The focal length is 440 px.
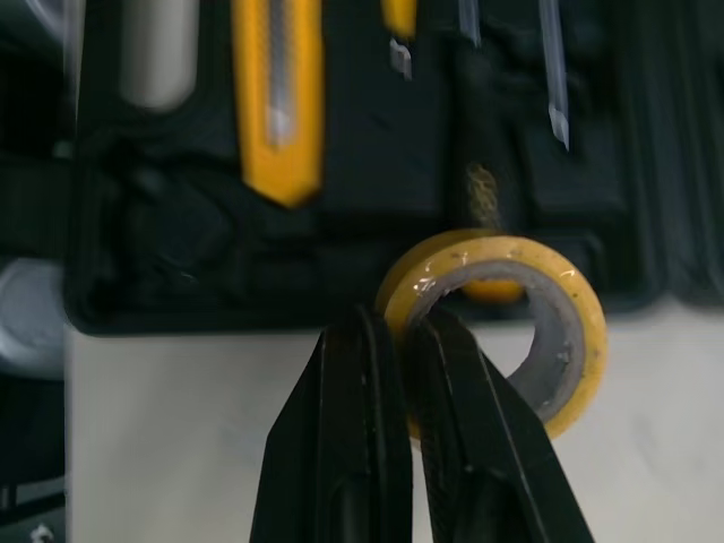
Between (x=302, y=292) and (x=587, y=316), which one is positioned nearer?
(x=587, y=316)

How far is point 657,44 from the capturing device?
0.466 ft

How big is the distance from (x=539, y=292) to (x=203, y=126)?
11.6cm

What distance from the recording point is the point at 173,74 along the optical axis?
145mm

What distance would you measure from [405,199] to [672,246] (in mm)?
83

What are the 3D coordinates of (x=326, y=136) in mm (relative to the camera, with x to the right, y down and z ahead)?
(-12, -45, 147)

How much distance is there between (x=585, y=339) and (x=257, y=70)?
122mm

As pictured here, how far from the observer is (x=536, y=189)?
0.141 m

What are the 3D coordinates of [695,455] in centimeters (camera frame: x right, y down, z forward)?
(10.3, 5.6, 13.6)

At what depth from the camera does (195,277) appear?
0.465 feet

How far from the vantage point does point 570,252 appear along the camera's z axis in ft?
0.448

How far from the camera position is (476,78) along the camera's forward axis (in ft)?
0.483

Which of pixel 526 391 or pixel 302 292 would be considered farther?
pixel 302 292

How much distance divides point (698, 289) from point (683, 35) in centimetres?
8.1

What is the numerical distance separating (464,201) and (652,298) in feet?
0.209

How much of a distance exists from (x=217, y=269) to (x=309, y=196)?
1.48 inches

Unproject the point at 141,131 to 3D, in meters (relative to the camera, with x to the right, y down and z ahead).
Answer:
(-0.072, -0.046, 0.143)

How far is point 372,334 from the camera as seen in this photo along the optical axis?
77 millimetres

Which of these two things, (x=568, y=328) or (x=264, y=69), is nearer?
(x=568, y=328)

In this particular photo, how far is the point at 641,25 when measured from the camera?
143 millimetres

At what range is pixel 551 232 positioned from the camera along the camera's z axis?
13.8 centimetres
